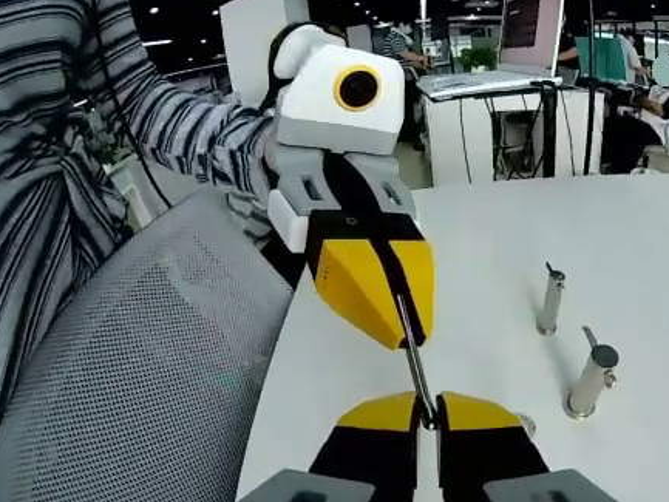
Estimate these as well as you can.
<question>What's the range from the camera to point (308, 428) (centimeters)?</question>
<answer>It's roughly 22.9cm from the lens.</answer>
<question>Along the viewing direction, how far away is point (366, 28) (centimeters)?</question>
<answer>Roughly 429.8cm.</answer>
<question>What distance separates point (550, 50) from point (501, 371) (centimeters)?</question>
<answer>Estimated: 58.1cm.</answer>
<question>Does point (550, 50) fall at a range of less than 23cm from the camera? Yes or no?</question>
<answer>no</answer>
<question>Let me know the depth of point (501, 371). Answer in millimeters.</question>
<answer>I'd estimate 222mm.</answer>
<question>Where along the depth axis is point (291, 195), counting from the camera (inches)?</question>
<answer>I'd estimate 6.1in.</answer>
